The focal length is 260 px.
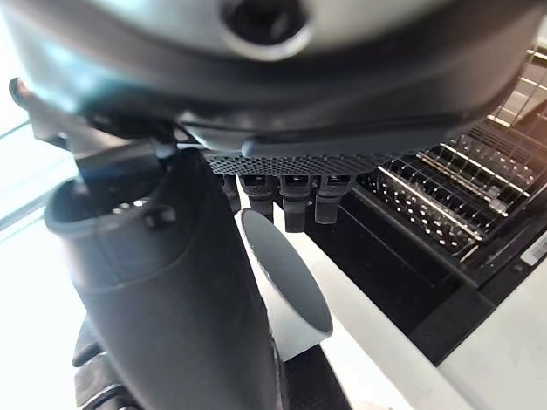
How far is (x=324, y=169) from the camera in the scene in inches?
3.33

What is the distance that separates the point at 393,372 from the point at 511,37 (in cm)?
26.5

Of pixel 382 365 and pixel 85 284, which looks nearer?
pixel 85 284

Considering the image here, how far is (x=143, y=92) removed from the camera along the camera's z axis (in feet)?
0.158

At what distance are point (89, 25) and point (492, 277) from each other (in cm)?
41.3

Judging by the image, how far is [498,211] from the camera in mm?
368

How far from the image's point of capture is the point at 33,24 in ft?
0.134

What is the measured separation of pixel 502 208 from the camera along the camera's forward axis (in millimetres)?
370

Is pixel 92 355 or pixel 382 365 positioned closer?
pixel 92 355

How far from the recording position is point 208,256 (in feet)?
0.213

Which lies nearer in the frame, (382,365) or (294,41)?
(294,41)

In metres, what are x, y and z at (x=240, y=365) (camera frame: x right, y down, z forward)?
(-0.009, 0.045, 0.073)

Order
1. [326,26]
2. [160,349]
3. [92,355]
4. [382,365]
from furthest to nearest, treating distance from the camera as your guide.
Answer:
[382,365] > [92,355] > [160,349] > [326,26]

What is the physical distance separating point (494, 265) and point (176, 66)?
0.410 metres

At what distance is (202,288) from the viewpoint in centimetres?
6.4

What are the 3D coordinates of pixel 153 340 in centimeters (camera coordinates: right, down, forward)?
(-2.8, 3.2, 6.1)

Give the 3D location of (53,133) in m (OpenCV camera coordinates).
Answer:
(-0.046, -0.015, 0.054)

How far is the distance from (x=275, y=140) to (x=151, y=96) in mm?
25

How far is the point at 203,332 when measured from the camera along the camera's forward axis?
0.065 meters

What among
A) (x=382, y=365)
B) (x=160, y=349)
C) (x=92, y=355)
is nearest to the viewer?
(x=160, y=349)

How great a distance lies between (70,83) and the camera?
4.7 cm

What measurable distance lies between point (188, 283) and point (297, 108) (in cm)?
4.6

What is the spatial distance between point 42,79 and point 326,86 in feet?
0.168
